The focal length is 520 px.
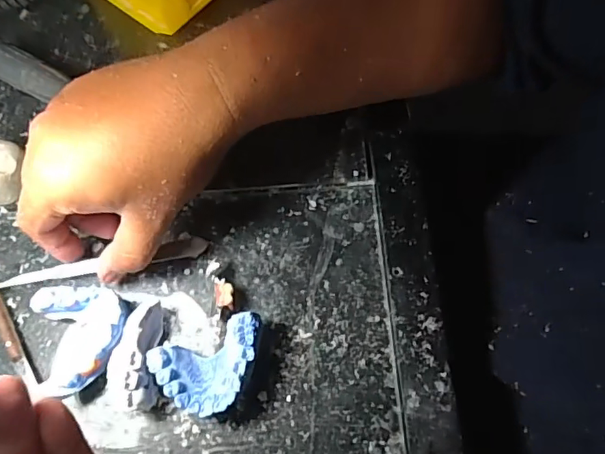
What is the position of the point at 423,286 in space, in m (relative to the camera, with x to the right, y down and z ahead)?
(0.079, 0.038, 0.334)

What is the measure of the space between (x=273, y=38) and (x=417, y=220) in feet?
0.502

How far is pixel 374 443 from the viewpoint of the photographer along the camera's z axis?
11.83 inches

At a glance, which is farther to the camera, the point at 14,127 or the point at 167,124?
the point at 14,127

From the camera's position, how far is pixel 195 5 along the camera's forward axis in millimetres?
407

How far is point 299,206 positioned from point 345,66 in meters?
0.103

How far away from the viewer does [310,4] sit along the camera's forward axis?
0.309 m

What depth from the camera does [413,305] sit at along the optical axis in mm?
330

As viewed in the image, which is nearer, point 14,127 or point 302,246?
point 302,246

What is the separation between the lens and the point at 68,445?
0.221 m

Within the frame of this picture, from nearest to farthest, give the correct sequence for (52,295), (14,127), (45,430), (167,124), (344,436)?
(45,430), (167,124), (344,436), (52,295), (14,127)

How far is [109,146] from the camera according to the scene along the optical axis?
27.0 centimetres

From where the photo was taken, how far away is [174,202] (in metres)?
0.298

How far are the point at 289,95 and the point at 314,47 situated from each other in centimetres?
3.1

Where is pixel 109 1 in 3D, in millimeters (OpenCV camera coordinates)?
(-168, -196, 450)

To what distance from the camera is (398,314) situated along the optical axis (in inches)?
12.95

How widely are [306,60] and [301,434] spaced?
0.216 m

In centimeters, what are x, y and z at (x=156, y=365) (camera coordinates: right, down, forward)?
(-8.4, 8.0, 30.7)

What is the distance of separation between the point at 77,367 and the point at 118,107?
154 millimetres

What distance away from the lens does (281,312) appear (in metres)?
0.334

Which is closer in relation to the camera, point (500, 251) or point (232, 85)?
point (232, 85)

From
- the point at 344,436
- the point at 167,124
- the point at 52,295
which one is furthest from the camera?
the point at 52,295

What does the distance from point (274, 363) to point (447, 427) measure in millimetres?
108
